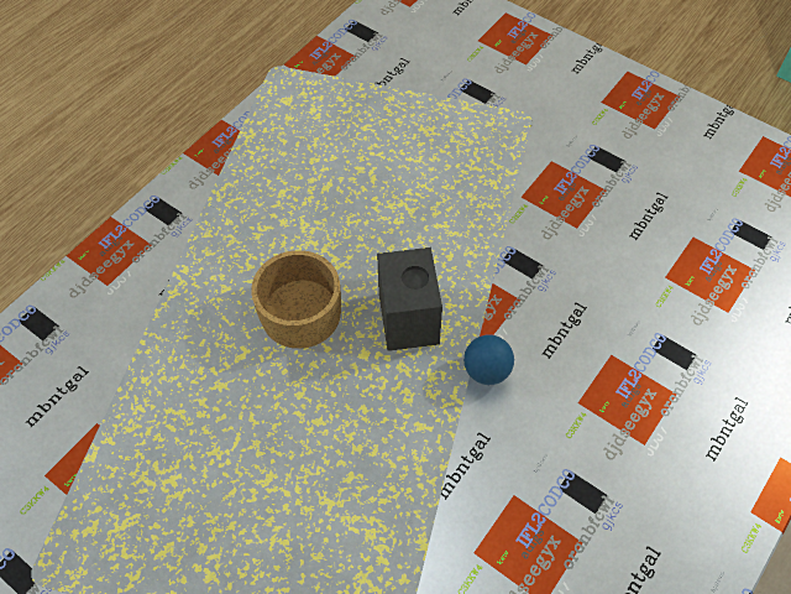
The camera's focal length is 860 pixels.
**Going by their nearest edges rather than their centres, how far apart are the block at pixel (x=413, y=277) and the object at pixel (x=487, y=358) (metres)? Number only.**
0.027

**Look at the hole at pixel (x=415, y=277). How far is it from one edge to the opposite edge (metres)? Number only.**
0.023

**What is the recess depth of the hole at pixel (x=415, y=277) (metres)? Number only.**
0.005

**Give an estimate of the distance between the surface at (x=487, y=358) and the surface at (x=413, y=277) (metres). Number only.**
0.092

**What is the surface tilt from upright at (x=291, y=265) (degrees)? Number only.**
1

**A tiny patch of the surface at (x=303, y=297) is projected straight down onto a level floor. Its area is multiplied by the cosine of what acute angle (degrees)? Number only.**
0

